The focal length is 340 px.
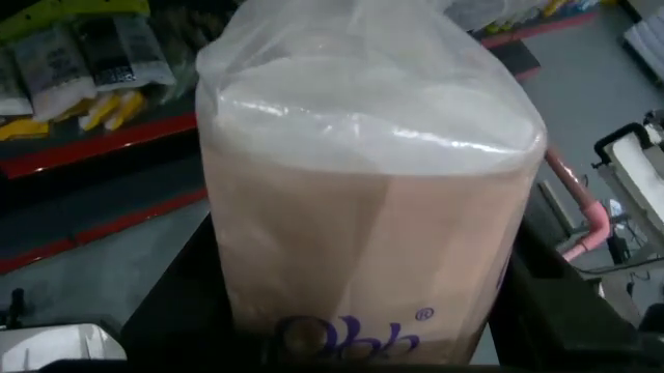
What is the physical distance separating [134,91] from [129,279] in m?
0.665

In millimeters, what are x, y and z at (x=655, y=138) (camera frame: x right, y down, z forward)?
(974, -159, 992)

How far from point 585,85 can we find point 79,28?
9.578ft

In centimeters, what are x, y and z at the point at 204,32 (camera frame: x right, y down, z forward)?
(-30.5, -39.5, 83.8)

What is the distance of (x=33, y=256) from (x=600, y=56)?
11.668 feet

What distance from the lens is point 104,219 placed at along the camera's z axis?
1.038 meters

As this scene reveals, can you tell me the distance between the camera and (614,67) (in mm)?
2596

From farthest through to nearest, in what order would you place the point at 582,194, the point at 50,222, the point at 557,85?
the point at 557,85 > the point at 50,222 > the point at 582,194

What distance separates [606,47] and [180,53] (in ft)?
10.660

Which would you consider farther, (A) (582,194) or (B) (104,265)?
(B) (104,265)

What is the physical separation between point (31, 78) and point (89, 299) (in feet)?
2.232

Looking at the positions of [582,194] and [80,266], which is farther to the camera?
[80,266]

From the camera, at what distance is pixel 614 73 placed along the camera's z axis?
2578mm

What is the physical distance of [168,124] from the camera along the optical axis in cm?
79.2

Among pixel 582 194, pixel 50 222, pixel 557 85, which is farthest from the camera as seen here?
pixel 557 85

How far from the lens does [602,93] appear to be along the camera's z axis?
2.431 m

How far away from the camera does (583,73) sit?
240.1 cm

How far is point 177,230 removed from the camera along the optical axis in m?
1.178

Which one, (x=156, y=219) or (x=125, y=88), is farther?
(x=156, y=219)

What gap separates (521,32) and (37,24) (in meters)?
1.623

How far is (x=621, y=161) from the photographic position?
97.7 centimetres

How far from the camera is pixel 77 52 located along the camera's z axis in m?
0.681

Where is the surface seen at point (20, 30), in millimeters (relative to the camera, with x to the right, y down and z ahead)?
(-619, -327, 682)
